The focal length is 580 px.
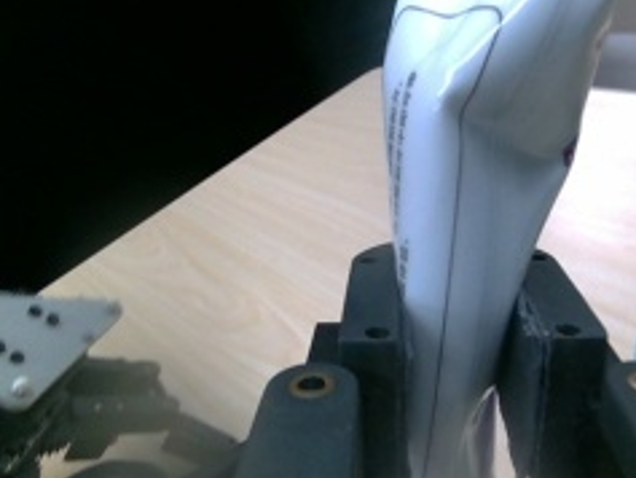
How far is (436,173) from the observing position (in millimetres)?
74

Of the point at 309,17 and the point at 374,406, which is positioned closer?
the point at 374,406

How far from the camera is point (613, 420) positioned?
2.56 inches

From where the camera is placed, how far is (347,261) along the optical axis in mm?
425

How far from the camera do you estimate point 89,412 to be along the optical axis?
0.275 meters

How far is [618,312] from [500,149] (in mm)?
270

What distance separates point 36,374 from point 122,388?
0.226 ft

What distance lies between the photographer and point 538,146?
7.3cm

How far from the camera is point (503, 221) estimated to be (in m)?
0.076

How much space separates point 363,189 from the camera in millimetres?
498

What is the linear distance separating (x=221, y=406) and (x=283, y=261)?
0.133 m

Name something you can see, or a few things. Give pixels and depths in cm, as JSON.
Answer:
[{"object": "white tube", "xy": [492, 135], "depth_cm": 7.1}]

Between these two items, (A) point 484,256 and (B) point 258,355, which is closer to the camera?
(A) point 484,256

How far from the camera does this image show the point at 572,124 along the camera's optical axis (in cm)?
7.2

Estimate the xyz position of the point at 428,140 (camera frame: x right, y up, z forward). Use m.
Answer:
(0.014, 0.012, 0.073)

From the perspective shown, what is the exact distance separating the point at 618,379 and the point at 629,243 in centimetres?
30.7

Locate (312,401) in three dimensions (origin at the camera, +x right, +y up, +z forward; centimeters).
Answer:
(0.0, -1.9, 6.9)

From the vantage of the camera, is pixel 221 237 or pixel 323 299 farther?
pixel 221 237
